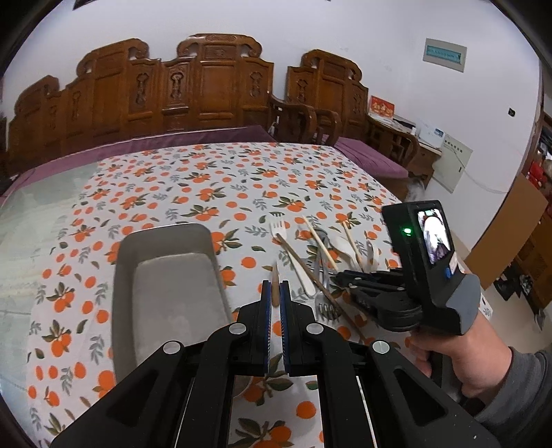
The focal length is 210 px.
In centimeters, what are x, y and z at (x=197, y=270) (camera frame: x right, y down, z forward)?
(-10.5, 4.9, 26.8)

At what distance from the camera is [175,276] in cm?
25.4

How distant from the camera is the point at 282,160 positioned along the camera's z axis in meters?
0.59

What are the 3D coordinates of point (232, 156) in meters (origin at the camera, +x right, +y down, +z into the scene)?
(-0.123, -0.219, 0.562)

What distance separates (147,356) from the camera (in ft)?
0.56

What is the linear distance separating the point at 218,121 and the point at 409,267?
1.29 meters

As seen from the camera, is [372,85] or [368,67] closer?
[368,67]

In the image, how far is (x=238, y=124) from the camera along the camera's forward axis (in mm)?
1169

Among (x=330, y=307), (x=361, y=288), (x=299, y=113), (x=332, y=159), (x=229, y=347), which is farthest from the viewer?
(x=299, y=113)

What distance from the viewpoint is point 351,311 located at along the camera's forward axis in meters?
0.26

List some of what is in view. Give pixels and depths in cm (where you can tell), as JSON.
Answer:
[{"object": "orange-patterned cloth", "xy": [207, 186], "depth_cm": 42.8}, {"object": "dark brown chopstick", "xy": [275, 288]}, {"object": "grey tray", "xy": [166, 276], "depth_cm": 25.2}]

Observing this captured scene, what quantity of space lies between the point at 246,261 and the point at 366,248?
0.21 m

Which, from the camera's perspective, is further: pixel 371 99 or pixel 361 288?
pixel 371 99

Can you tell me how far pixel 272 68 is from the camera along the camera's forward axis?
1048 millimetres

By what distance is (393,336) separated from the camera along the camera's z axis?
0.23m

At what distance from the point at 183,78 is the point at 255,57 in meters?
0.46

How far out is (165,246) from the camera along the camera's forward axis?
0.27 metres

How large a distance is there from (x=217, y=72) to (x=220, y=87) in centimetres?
10.7
